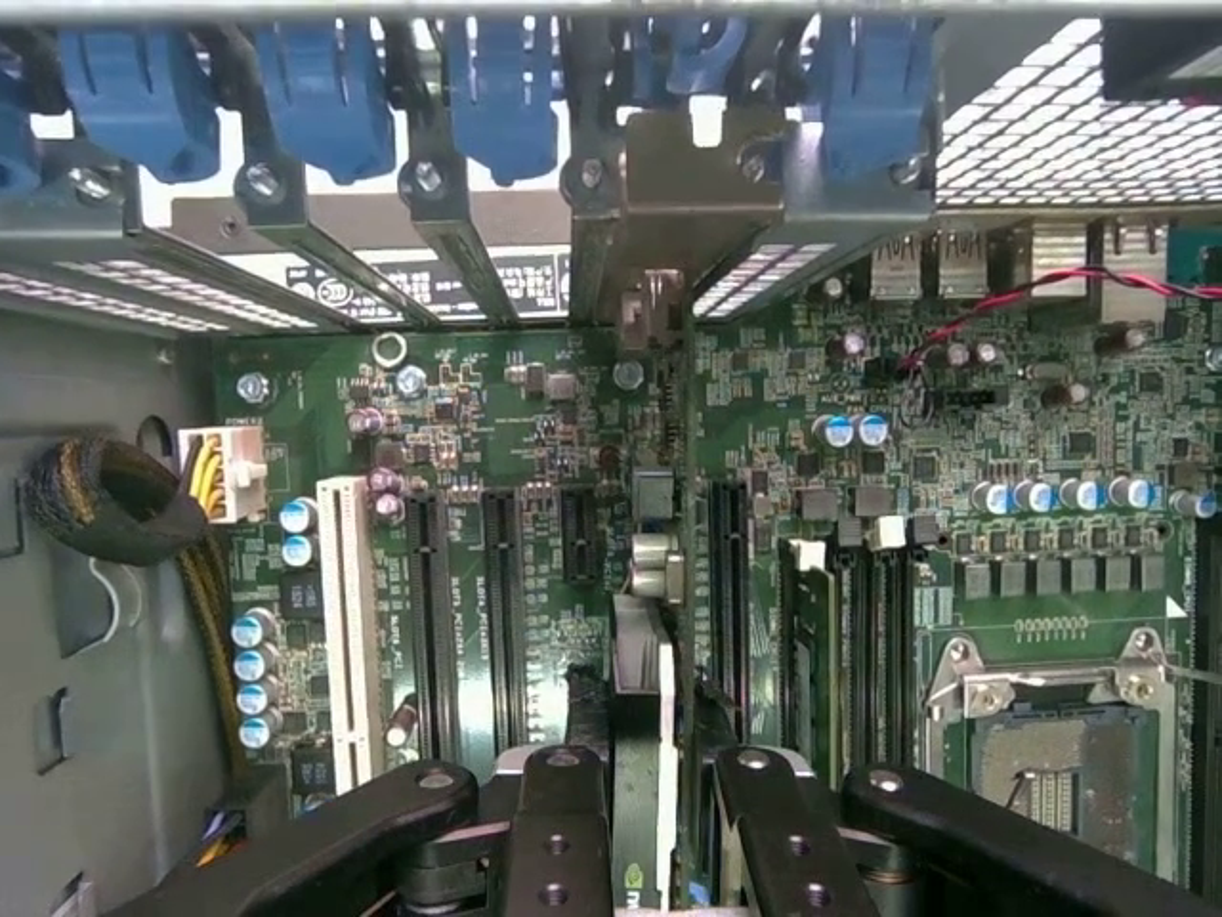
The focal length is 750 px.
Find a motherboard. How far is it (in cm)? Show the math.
Location: (927, 564)
Endpoints: (230, 528), (1196, 590)
Apparent size = sqrt((1196 - 230)**2 + (590 - 528)**2) = 968 px
True size ~ 27.6 cm
Distance = focal length * true size / apparent size = 750 * 27.6 / 968 = 21.4 cm
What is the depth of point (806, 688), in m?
0.210
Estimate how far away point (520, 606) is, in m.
0.207
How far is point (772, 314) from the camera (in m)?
0.207
